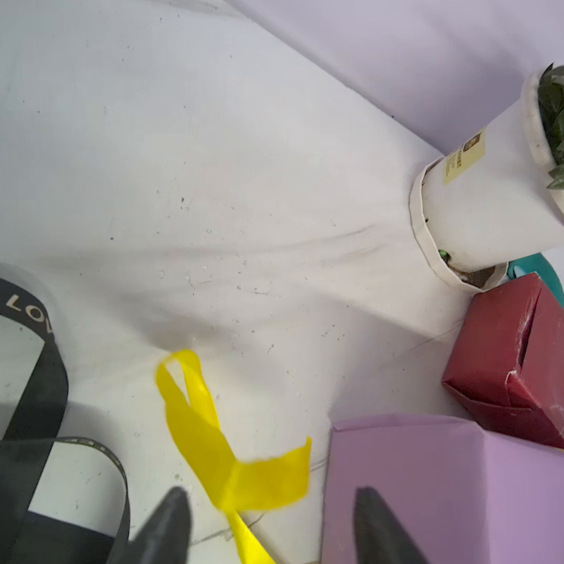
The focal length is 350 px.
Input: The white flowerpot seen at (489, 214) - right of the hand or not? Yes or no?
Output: Yes
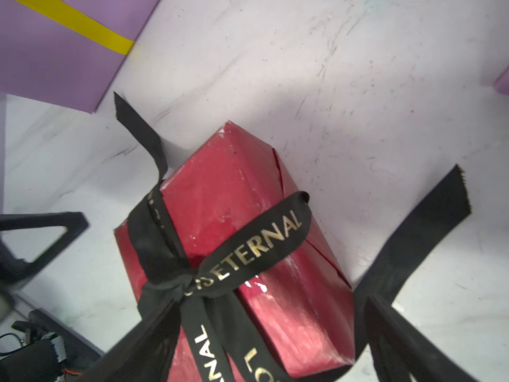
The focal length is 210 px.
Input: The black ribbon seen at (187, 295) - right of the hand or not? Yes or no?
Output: No
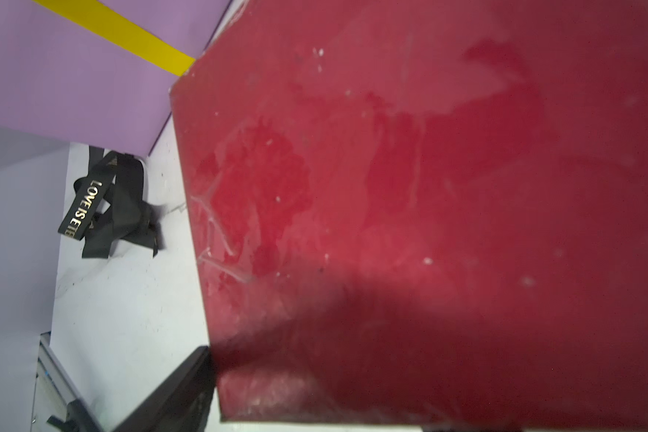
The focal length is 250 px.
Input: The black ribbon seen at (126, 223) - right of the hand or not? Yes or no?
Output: No
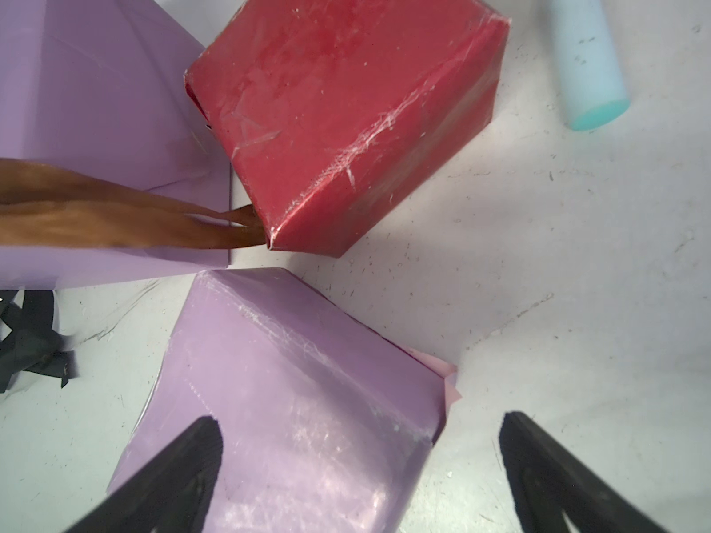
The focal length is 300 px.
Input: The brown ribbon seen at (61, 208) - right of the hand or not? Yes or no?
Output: No
